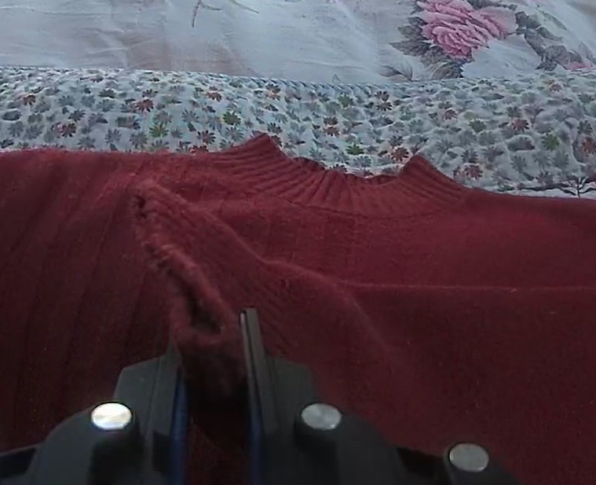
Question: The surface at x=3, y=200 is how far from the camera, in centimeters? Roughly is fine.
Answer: about 24 centimeters

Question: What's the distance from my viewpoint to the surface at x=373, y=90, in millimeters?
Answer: about 426 millimeters

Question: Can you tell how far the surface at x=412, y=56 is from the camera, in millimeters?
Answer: about 569 millimeters

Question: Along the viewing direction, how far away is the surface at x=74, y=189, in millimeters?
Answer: about 255 millimeters

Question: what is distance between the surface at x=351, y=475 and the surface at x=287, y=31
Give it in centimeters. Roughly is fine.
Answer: about 62 centimeters

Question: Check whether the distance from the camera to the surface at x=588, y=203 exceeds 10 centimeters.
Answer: yes

